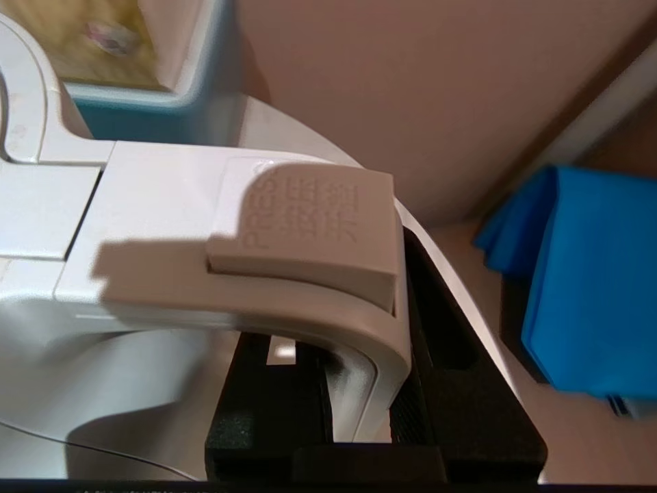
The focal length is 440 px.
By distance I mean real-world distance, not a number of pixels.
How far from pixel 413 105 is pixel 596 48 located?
168 millimetres

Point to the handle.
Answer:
(365, 398)

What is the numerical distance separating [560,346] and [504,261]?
0.426ft

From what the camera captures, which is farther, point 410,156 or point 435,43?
point 410,156

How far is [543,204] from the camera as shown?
47.7 cm

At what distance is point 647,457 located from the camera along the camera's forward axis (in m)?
0.515

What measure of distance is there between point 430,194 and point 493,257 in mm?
123

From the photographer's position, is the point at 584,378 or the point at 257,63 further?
the point at 584,378

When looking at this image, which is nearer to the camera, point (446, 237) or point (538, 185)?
point (538, 185)

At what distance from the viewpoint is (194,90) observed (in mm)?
199

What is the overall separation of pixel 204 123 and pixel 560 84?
15.05 inches

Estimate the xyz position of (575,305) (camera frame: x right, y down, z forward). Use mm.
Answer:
(255, 61, 463)

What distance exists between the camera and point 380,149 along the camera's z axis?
1.703 ft

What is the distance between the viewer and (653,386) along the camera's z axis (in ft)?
1.626

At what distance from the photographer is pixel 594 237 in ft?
1.513

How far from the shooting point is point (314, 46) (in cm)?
37.2

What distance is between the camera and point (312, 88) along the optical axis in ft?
1.369

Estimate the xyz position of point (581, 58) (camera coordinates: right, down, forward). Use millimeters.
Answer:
(235, -175, 417)
